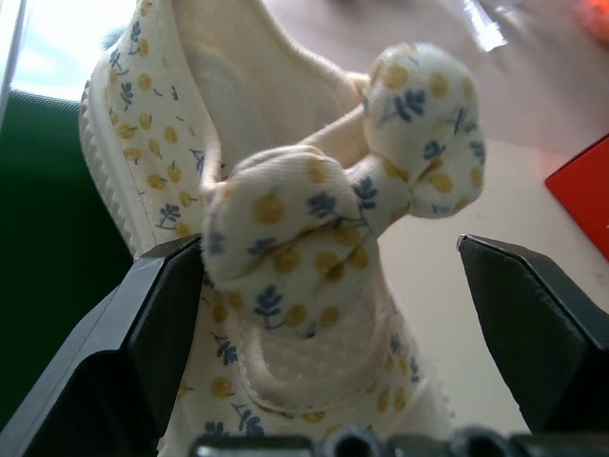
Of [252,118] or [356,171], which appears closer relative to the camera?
[356,171]

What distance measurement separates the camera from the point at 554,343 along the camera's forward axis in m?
0.066

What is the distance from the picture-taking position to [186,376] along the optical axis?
0.093 m

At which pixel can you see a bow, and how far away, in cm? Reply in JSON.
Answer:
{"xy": [314, 219], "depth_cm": 7.2}

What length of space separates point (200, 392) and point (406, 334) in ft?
0.197

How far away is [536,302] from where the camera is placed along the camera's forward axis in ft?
0.232

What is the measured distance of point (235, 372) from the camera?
92 mm

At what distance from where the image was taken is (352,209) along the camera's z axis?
0.075 m

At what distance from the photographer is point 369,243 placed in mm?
81

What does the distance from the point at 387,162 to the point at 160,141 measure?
69 millimetres

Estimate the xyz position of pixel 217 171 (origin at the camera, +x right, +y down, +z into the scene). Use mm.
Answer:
(-22, -14, 92)

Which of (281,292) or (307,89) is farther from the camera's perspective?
(307,89)

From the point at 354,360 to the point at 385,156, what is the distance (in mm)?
52

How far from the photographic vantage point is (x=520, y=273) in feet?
0.251

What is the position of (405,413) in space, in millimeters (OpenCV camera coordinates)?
(29, 52, 105)

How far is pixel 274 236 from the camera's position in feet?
0.232

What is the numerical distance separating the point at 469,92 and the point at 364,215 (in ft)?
0.108

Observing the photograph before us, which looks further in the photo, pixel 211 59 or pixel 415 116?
pixel 211 59
